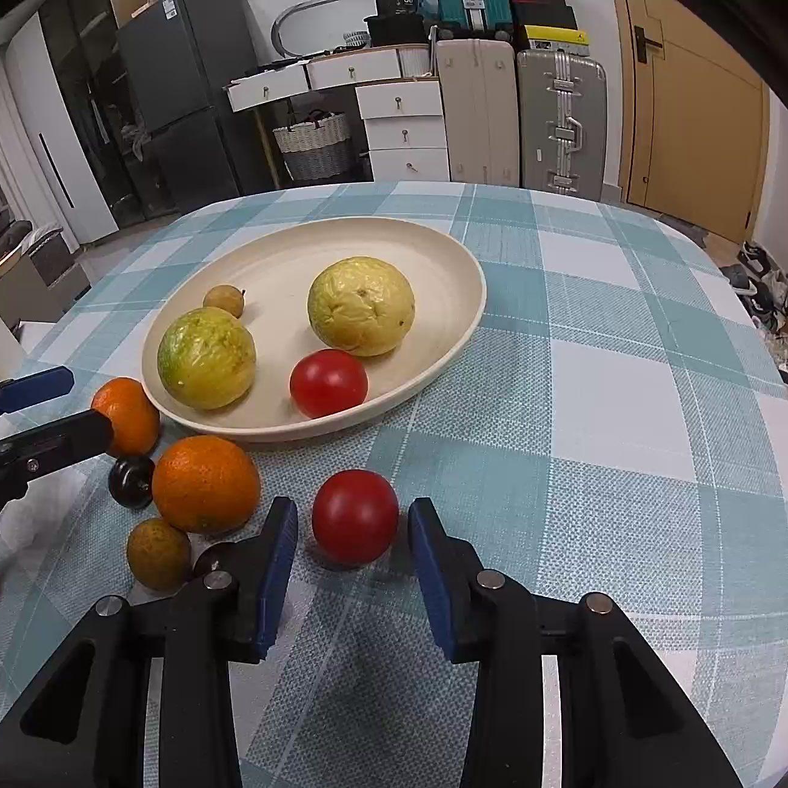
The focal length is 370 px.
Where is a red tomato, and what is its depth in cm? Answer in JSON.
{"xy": [354, 507], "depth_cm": 11.0}
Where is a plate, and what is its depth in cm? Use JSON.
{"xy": [277, 267], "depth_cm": 25.7}
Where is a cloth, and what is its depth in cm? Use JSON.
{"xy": [610, 436], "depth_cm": 13.5}
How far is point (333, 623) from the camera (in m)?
0.113
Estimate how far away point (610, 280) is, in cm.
20.1
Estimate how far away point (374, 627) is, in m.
0.110
